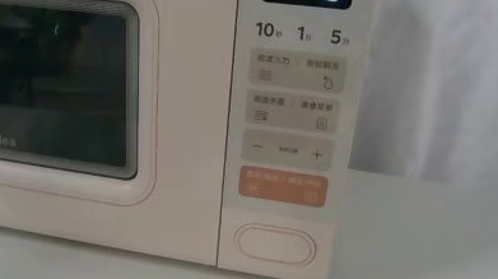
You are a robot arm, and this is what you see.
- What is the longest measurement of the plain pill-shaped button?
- 5.6 centimeters
